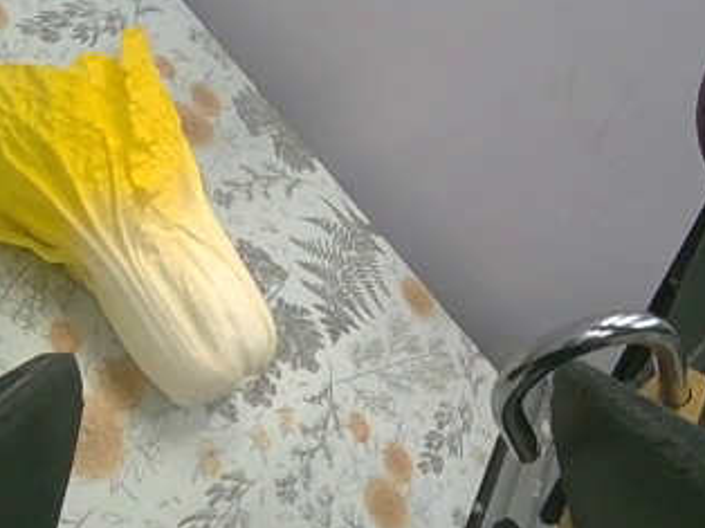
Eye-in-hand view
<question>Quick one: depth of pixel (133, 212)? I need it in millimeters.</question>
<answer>441 mm.</answer>
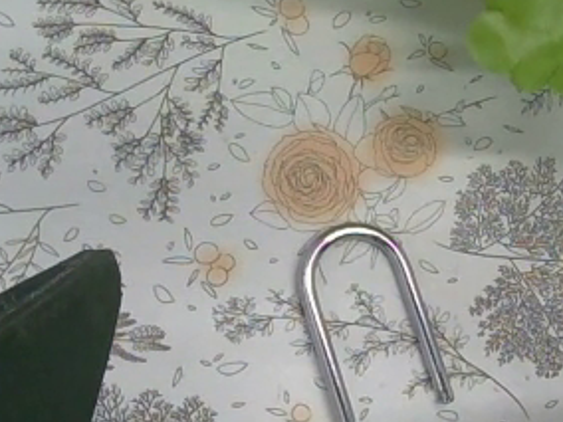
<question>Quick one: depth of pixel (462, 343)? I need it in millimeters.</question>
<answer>312 mm.</answer>
